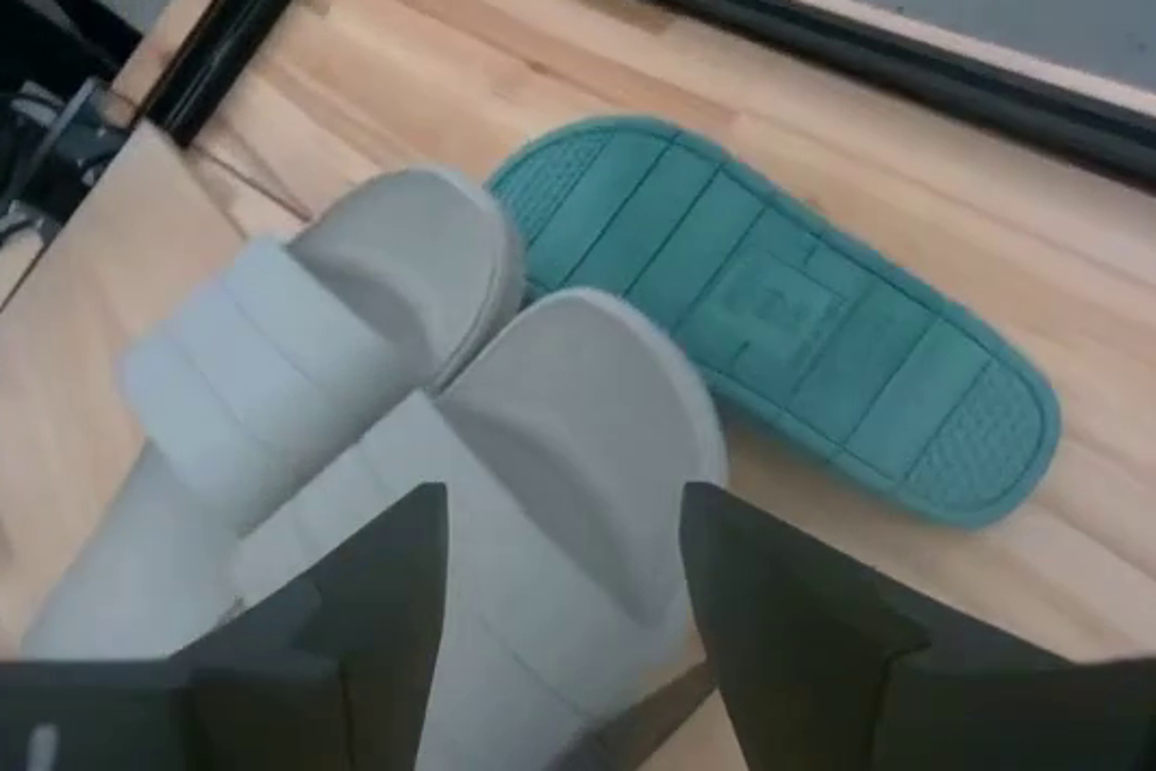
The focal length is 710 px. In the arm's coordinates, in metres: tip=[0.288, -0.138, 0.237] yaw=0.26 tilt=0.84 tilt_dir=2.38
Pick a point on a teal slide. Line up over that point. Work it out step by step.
Teal slide: at (833, 348)
Going straight down, the gripper lands at: (809, 583)
Offset right in the image ~ 0.028 m
Offset up in the image ~ 0.086 m
Image right, in the arm's axes = (cos(yaw), sin(yaw)) = (cos(0.26), sin(0.26)) = (0.966, 0.257)
Image up, in the arm's axes = (-sin(yaw), cos(yaw)) = (-0.257, 0.966)
Move = offset right * image right + offset up * image up = 0.028 * (0.966, 0.257) + 0.086 * (-0.257, 0.966) = (0.005, 0.090) m
Goal = tip + move = (0.288, -0.138) + (0.005, 0.090) = (0.293, -0.048) m
Distance to move = sqrt(0.005**2 + 0.090**2) = 0.090 m
Lined up already (within 0.02 m)? 0.090 >= 0.02, so no
